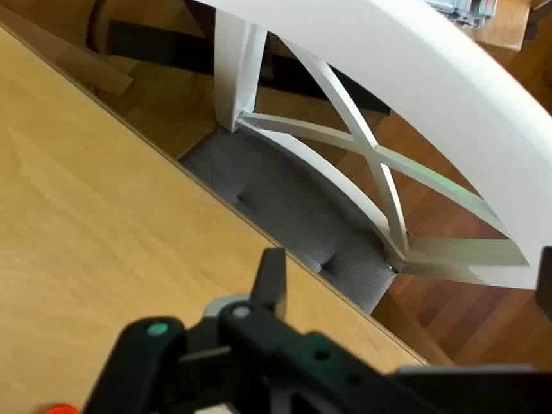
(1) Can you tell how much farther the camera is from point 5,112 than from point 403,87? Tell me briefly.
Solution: 123 mm more distance.
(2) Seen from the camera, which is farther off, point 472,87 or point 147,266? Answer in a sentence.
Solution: Point 147,266 lies farther out.
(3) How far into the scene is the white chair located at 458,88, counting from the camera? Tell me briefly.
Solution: Depth: 272 mm.
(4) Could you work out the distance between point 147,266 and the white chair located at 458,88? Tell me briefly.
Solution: Estimated: 308 mm.
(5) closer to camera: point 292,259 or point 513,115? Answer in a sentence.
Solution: I'd say point 513,115.
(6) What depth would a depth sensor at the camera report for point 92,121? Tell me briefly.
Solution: Estimated at 432 mm.
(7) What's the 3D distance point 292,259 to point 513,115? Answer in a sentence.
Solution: That's roughly 240 mm.
